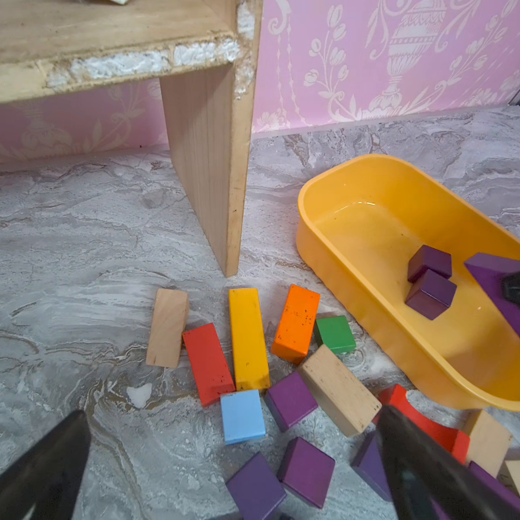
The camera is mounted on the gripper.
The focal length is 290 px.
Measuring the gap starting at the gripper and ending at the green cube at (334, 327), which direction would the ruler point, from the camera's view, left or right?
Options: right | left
right
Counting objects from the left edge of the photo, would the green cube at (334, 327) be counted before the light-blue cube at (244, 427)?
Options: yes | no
no
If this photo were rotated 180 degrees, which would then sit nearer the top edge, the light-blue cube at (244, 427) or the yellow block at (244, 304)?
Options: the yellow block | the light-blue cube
the light-blue cube
